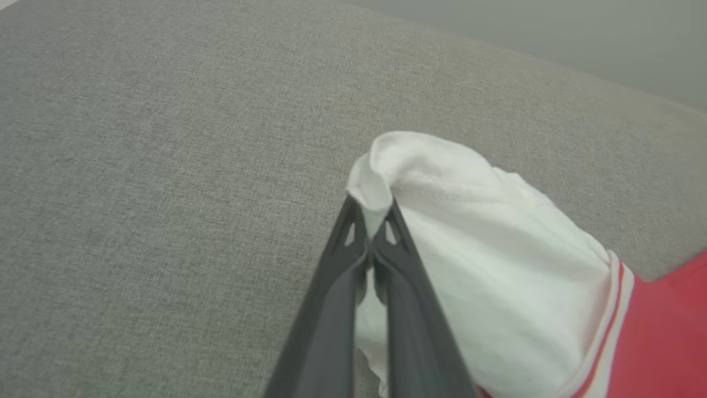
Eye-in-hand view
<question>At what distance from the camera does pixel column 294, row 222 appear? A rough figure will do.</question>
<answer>Approx. 19 cm</answer>
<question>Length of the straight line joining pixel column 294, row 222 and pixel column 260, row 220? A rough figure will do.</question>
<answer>Approx. 2 cm</answer>
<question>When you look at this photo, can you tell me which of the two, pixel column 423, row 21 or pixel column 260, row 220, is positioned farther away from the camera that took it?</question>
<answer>Pixel column 423, row 21</answer>
